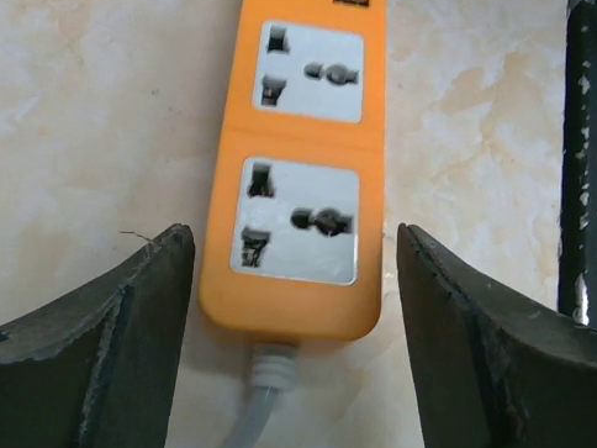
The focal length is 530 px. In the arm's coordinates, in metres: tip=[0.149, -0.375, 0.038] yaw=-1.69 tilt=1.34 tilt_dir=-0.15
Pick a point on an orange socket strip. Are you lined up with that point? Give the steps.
Orange socket strip: at (290, 277)
Going straight down, the gripper lands at: (293, 238)
Offset right in the picture ≈ -0.002 m
Offset up in the picture ≈ -0.012 m
Picture right, in the arm's axes = (cos(yaw), sin(yaw)) = (cos(-1.69), sin(-1.69)) = (-0.119, -0.993)
Picture up, in the arm's axes = (-sin(yaw), cos(yaw)) = (0.993, -0.119)
Move = offset right * picture right + offset up * picture up = -0.002 * (-0.119, -0.993) + (-0.012) * (0.993, -0.119) = (-0.012, 0.003) m
Target = tip + move = (0.149, -0.375) + (-0.012, 0.003) = (0.137, -0.372) m
Distance to move = sqrt((-0.012)^2 + 0.003^2) = 0.012 m
Lined up (within 0.02 m)? 0.012 < 0.02, so yes
